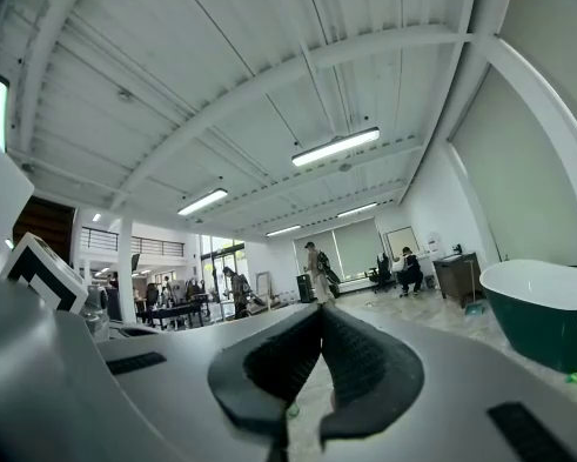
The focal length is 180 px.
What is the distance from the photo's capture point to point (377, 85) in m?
1.483

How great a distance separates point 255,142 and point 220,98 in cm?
81.8

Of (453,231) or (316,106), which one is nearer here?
(316,106)

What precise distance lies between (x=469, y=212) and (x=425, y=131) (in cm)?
148.7

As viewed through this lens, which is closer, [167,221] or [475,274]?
[475,274]

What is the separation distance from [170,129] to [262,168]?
1491 mm

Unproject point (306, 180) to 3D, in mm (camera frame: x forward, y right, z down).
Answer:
(3177, 309, -928)

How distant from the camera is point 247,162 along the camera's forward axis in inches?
106.26

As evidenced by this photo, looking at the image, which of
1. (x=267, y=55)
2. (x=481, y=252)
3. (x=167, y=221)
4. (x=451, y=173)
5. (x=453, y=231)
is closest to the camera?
(x=267, y=55)

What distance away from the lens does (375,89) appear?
154.9 cm

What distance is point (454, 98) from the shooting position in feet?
4.182

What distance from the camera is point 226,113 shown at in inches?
61.18

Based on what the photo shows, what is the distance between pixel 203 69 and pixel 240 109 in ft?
1.911

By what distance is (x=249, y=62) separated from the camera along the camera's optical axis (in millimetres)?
1237

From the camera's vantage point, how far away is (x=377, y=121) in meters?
2.056

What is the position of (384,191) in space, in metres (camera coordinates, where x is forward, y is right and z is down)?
(4.170, 2.526, -1.048)

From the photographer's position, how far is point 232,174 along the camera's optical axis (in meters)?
2.939

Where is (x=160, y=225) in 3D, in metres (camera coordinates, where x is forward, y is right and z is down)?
(3.933, -3.060, -0.094)

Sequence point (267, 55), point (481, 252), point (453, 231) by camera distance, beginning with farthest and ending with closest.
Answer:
point (453, 231) → point (481, 252) → point (267, 55)

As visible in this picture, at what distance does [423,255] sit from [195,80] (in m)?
5.408

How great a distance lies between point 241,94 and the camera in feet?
4.689

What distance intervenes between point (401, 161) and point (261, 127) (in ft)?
9.850
